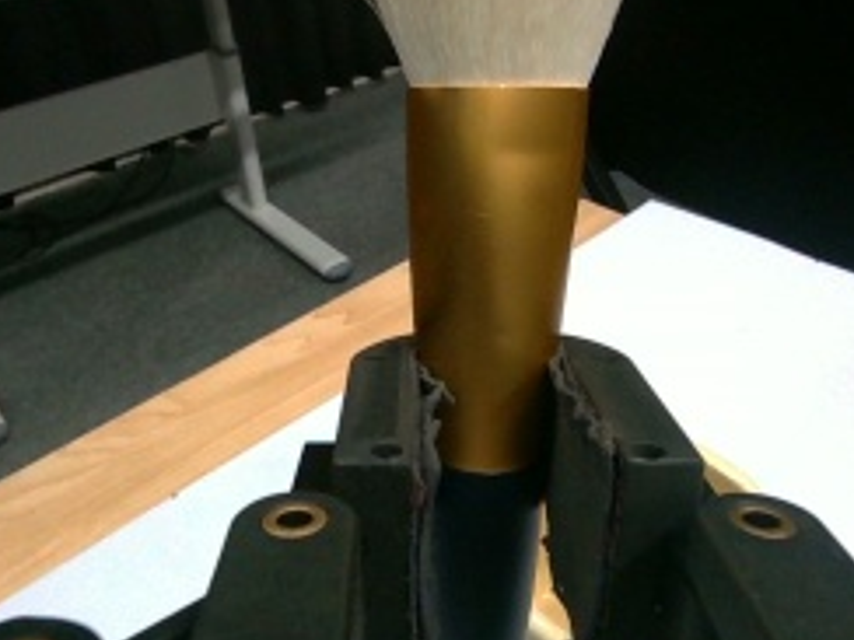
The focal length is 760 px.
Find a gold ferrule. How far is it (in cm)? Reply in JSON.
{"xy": [491, 134], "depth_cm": 7.7}
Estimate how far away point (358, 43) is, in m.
2.434
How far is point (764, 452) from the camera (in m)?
0.372
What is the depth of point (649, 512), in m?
0.072
